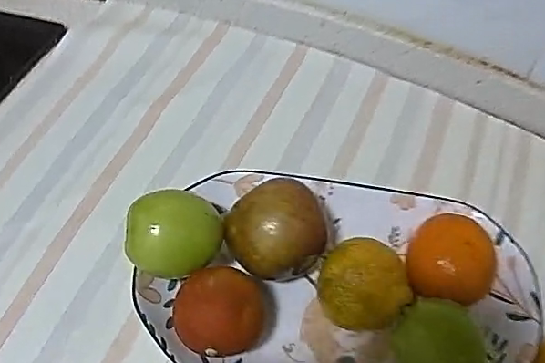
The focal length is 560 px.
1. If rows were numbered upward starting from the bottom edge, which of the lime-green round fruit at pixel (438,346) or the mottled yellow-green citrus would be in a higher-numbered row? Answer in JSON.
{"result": "the mottled yellow-green citrus"}
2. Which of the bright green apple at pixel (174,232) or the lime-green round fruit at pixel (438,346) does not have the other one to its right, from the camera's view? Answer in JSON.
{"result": "the lime-green round fruit"}
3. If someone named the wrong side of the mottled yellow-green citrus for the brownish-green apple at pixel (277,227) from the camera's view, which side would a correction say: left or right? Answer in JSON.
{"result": "left"}
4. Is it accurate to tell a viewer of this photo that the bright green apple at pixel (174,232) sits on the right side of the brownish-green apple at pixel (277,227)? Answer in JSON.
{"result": "no"}
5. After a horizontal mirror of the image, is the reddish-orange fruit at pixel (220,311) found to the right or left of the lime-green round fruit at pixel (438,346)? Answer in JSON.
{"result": "right"}
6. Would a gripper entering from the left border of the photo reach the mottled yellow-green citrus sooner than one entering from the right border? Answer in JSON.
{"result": "no"}
